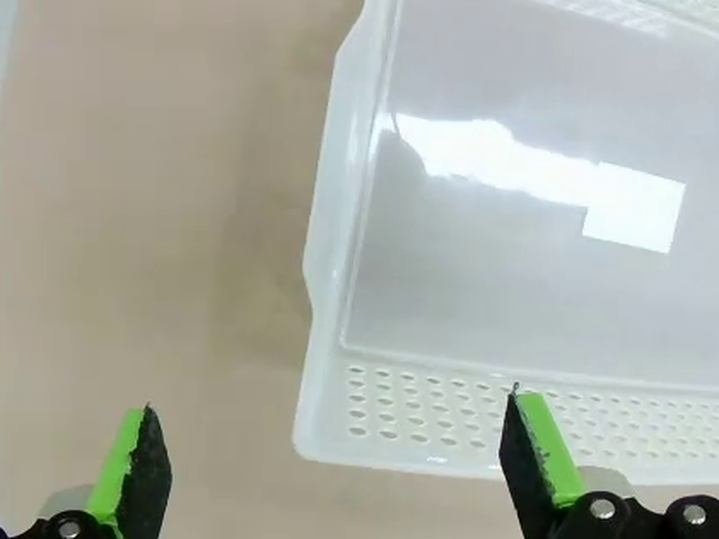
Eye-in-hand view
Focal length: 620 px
How far back from the lens is the basket at x=591, y=422, in cm? 27.3
Which one is closer up, the spot at x=637, y=526 or the spot at x=653, y=195? spot at x=637, y=526
Which has the larger depth value, the spot at x=359, y=77 or the spot at x=405, y=251? spot at x=405, y=251
